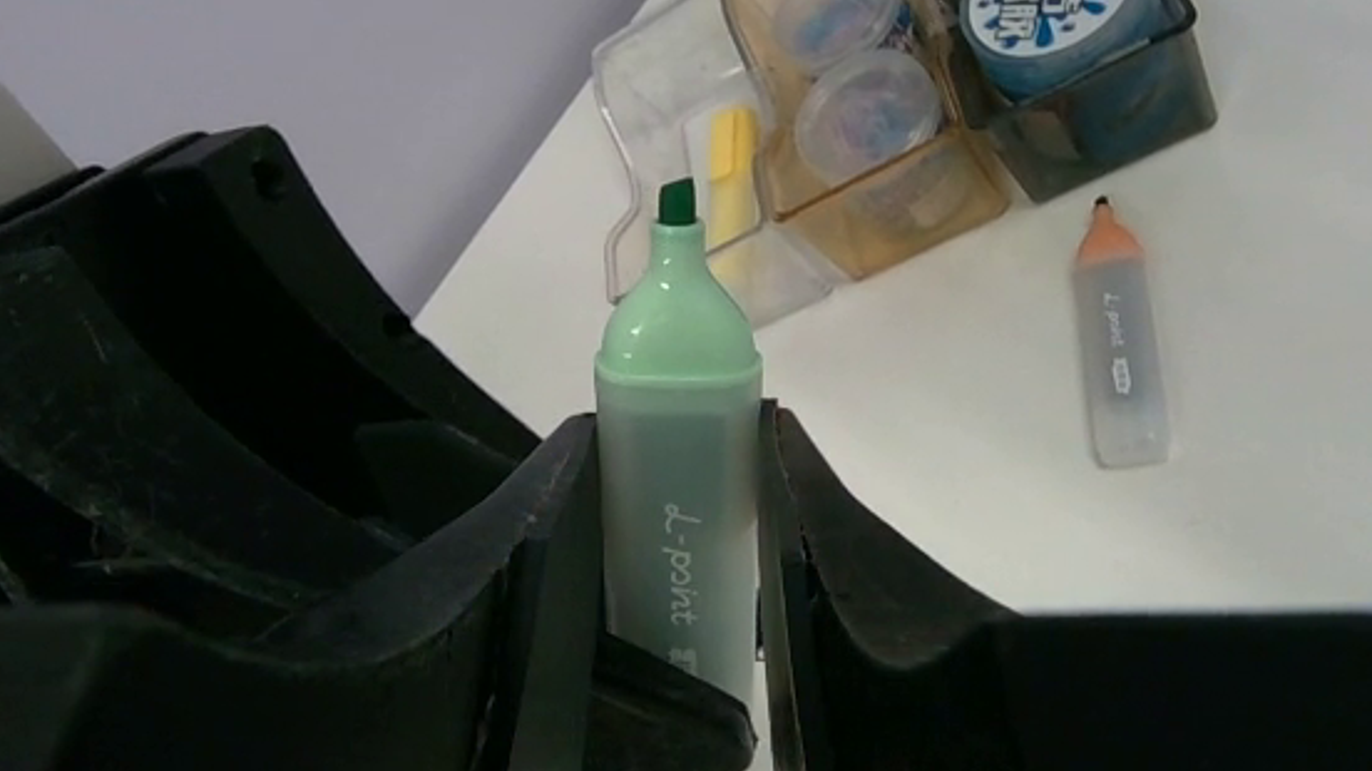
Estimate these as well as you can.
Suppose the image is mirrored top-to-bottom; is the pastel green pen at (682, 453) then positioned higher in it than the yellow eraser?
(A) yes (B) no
A
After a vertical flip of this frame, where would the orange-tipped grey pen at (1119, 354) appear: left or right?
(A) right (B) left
A
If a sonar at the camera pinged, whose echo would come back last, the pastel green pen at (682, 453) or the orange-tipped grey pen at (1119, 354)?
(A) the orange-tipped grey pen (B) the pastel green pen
A
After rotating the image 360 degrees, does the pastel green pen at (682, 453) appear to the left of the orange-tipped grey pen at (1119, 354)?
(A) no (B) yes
B
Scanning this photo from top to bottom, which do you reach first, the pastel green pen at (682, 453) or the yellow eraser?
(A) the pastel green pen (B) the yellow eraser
B
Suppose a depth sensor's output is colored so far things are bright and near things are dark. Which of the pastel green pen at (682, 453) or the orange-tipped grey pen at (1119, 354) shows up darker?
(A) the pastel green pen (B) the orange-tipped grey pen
A
